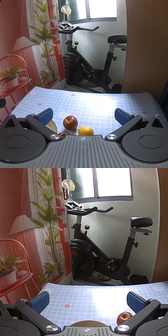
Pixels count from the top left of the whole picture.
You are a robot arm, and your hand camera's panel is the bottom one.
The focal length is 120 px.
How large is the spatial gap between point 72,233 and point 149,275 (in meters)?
0.988

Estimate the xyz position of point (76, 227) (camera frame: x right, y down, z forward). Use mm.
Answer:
(-81, -251, 1232)

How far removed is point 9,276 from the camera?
0.699 m

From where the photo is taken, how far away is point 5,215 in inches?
24.99

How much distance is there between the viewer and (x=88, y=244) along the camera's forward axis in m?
1.223

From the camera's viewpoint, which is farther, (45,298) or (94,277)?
(94,277)

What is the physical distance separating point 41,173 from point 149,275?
1.477 metres

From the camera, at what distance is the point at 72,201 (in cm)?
122.5

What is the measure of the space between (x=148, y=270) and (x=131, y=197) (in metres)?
0.816

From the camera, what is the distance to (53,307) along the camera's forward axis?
490 mm

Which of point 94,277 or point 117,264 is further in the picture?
point 94,277

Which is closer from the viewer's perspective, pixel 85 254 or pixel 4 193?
pixel 4 193

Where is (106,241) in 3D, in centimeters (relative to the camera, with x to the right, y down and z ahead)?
(25.4, -12.0, 135.5)

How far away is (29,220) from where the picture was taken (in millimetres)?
808

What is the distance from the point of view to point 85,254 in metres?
1.249

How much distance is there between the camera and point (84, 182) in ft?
4.604

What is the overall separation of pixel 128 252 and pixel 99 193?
2.659 ft
